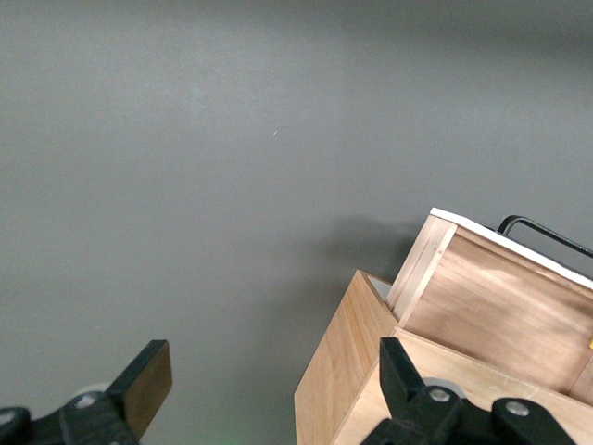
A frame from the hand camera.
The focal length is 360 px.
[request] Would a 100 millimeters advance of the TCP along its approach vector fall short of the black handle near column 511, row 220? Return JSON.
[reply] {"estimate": true}
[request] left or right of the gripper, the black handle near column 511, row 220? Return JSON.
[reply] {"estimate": "right"}
